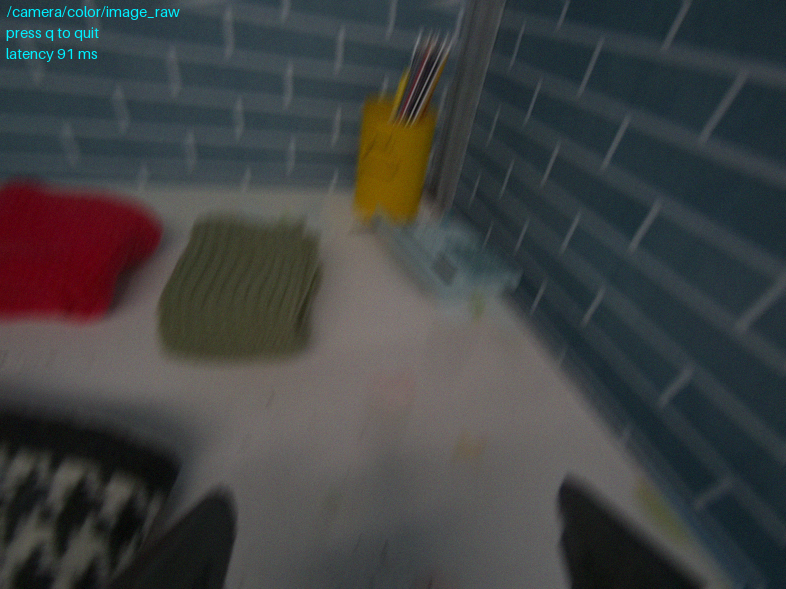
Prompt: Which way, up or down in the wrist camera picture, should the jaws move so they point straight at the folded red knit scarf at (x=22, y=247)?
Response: Up.

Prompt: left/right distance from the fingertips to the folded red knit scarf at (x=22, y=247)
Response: Left 10.2 inches.

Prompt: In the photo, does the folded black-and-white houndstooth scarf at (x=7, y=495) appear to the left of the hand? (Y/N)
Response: Y.

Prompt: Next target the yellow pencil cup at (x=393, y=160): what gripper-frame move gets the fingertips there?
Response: Right 0.3 inches; up 2.2 inches; forward 14.6 inches.

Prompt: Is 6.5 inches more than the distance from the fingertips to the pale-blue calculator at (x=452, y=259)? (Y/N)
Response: N.

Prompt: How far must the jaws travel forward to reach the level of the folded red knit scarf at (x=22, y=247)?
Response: Approx. 6.5 inches.

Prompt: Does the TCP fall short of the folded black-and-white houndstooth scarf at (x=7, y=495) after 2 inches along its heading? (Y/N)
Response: N.

